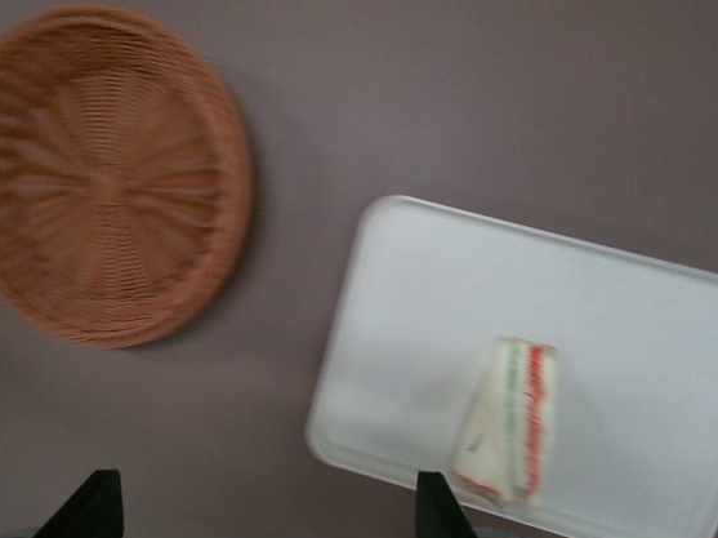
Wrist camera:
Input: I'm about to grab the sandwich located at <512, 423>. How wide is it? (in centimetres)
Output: around 7.8 centimetres
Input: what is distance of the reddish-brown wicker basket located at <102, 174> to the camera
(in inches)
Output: around 18.9 inches
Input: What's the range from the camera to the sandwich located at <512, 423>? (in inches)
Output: around 18.2 inches
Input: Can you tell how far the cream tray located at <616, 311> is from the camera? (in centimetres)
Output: around 43.3 centimetres
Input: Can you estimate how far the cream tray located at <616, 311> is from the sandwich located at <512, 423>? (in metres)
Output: around 0.134 metres
